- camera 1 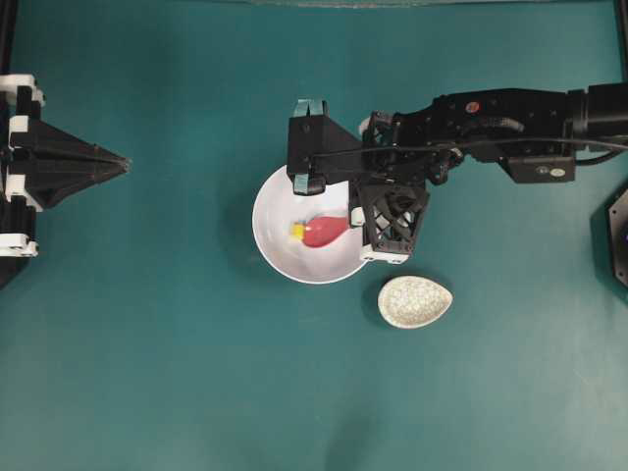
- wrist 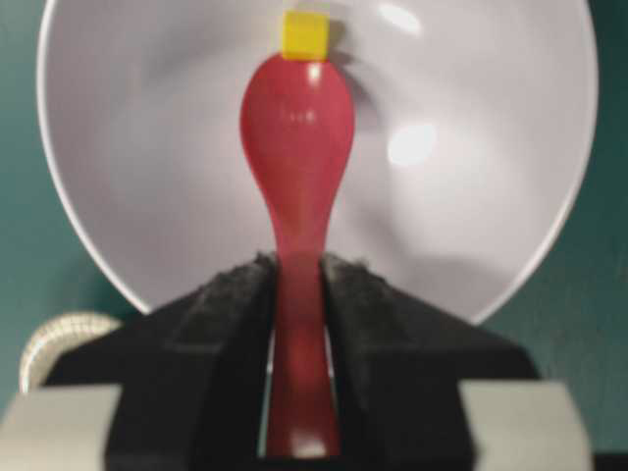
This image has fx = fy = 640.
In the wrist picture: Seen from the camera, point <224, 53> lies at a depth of 22.6 cm.
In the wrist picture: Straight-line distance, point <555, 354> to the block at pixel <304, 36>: 16.2 cm.
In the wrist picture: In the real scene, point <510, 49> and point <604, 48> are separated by 5.9 cm, point to point.
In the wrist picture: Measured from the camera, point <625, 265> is 24.7 cm away.
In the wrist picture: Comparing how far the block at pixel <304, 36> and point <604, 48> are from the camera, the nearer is the block at pixel <304, 36>.
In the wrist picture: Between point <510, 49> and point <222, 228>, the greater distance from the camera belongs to point <222, 228>.
